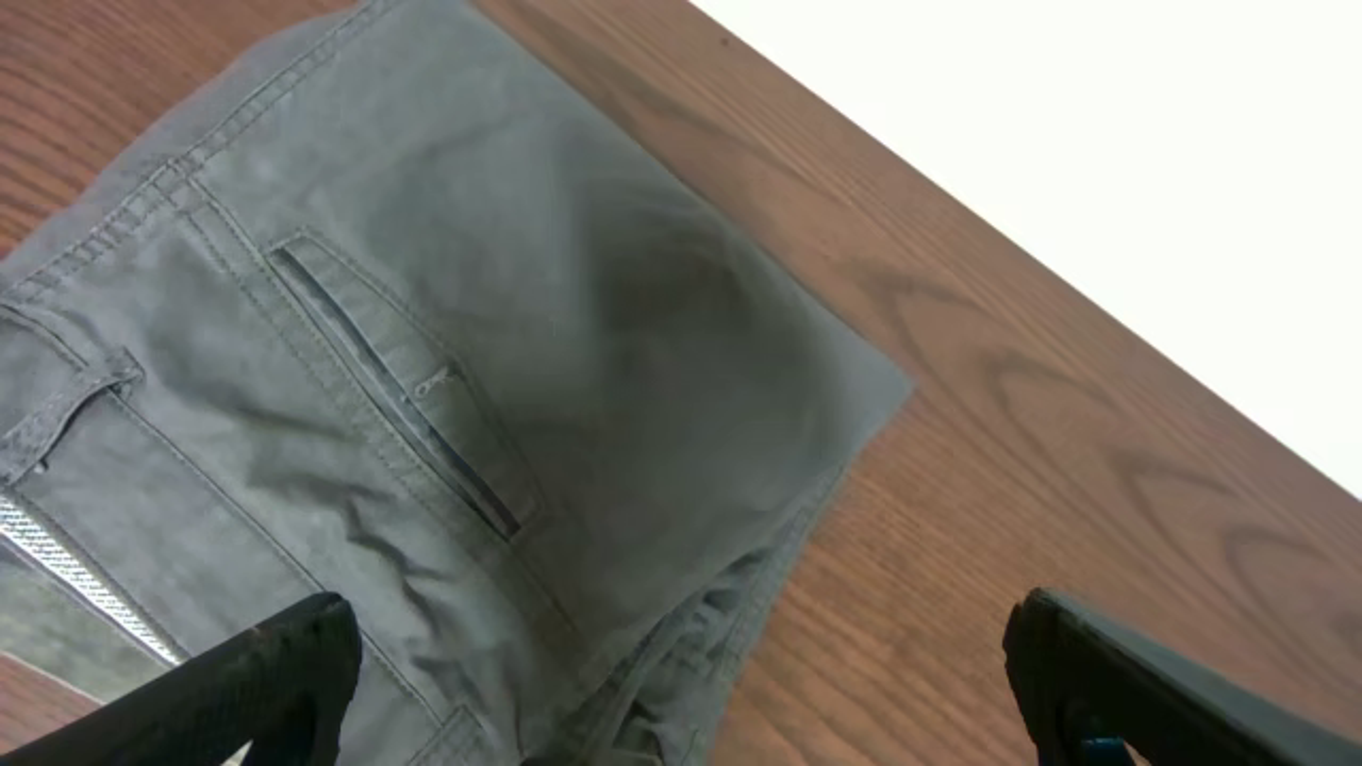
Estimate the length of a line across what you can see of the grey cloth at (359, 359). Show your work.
Real span ≈ 29.0 cm
Edges: (124, 157), (733, 679)
Span in pixels = √((733 - 124)² + (679 - 157)²) = 802 px
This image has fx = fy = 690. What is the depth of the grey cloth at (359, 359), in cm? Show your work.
Distance from the camera = focal length × real span / span in pixels = 690 × 29.0 / 802 = 25.0 cm
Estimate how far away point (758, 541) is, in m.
0.270
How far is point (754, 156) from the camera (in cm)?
40.5
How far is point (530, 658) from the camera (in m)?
0.235
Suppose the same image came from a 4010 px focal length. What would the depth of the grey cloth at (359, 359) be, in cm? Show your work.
Distance from the camera = focal length × real span / span in pixels = 4010 × 29.0 / 802 = 145.0 cm
